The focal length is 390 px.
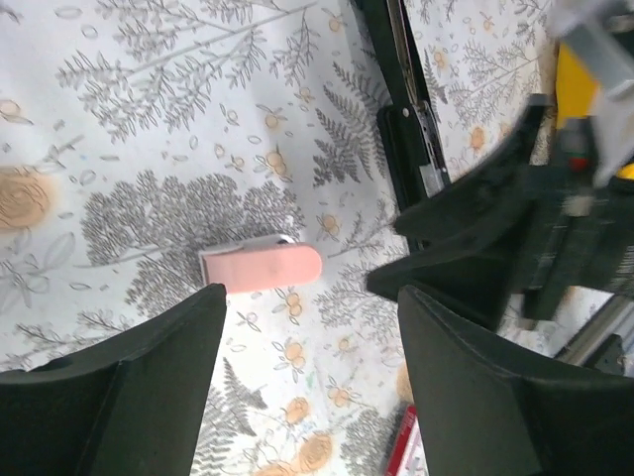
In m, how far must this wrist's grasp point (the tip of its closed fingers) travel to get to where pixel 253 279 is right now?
0.070

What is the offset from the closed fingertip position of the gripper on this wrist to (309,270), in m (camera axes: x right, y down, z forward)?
(-0.002, -0.004, 0.066)

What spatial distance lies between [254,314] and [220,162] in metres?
0.100

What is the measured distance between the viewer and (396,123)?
0.290 meters

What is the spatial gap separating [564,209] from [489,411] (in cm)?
10.6

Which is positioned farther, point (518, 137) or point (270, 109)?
point (270, 109)

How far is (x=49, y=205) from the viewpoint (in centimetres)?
19.1

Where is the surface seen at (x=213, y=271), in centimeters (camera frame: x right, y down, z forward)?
(-5.8, 1.5, 21.0)

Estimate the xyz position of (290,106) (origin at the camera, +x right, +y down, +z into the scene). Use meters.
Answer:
(-0.019, -0.091, 0.258)

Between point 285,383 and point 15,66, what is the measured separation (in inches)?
9.26

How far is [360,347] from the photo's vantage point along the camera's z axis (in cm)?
30.2

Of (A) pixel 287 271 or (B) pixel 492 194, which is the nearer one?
(A) pixel 287 271

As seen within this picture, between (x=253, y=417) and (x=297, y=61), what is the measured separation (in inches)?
9.49

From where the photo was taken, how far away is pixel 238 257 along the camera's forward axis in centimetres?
20.8

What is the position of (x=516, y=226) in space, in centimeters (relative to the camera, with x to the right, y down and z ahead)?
(8.5, -0.7, 16.5)

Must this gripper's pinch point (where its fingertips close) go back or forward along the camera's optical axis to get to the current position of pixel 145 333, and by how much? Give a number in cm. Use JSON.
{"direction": "back", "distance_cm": 5.6}

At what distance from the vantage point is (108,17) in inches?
7.86

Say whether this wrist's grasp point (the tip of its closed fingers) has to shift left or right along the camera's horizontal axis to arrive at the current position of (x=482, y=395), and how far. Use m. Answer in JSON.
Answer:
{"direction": "right", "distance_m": 0.036}

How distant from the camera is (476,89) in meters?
0.356

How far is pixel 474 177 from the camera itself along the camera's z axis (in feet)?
0.768

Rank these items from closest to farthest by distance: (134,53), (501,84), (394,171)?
(134,53), (394,171), (501,84)

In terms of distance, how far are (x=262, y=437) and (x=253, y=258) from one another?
0.135 meters

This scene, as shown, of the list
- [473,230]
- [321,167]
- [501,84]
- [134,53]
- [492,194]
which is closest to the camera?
[473,230]

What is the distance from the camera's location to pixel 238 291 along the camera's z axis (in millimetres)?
213

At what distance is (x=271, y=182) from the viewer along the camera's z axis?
0.254 meters
